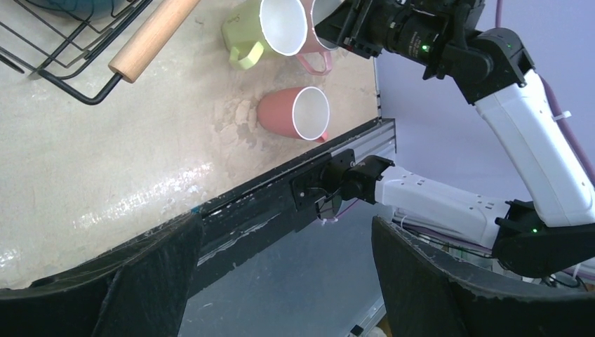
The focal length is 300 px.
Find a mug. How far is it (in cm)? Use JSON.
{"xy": [279, 109], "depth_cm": 46.8}
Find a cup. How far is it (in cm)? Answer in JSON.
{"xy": [250, 22], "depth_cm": 38.1}
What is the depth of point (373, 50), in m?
0.450
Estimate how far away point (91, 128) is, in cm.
35.7
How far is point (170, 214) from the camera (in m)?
0.441
